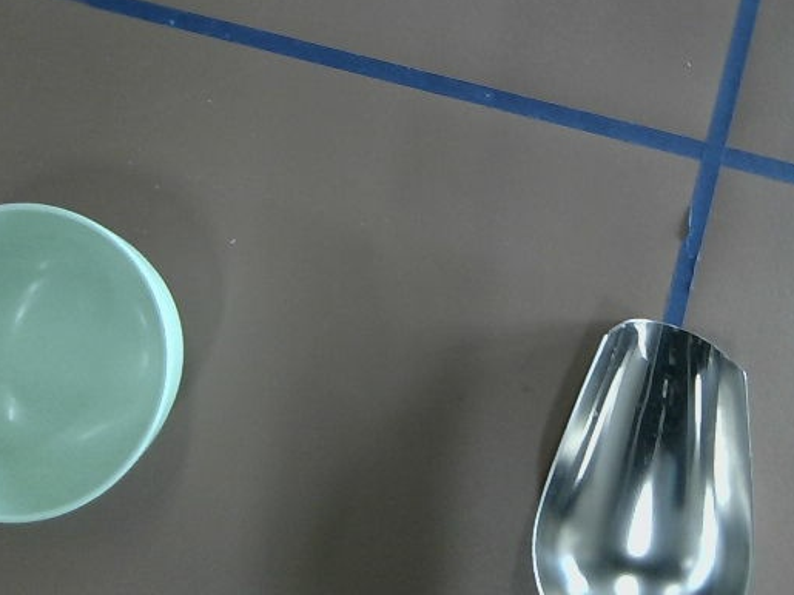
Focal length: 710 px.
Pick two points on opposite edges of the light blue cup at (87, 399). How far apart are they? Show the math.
Actual size ≈ 12.7 cm
Endpoints: (87, 219), (87, 501)
Size in the image = 501 − 219 = 282 px
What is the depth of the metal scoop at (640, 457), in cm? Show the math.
Actual size ≈ 9.3 cm
Endpoints: (555, 457), (750, 457)
Size in the image = 750 − 555 = 195 px
Distance = focal length × actual size ÷ size in the image = 710 × 9.3 ÷ 195 = 33.9 cm
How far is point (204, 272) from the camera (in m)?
0.36
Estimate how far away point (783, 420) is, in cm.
35.1
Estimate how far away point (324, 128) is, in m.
0.37
